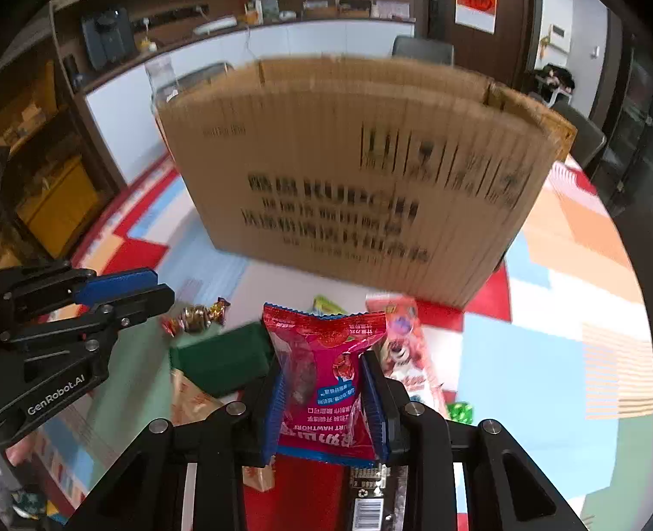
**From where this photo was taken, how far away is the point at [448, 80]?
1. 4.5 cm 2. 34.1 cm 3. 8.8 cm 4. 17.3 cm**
4.

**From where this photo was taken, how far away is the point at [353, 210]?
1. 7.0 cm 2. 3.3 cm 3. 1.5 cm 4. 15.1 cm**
4.

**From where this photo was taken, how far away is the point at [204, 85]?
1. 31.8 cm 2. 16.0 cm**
2.

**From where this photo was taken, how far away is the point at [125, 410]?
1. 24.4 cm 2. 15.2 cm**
2.

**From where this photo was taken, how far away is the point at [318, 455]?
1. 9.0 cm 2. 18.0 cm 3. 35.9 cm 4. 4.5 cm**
1.

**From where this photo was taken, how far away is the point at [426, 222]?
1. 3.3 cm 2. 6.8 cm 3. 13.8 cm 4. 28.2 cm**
3.

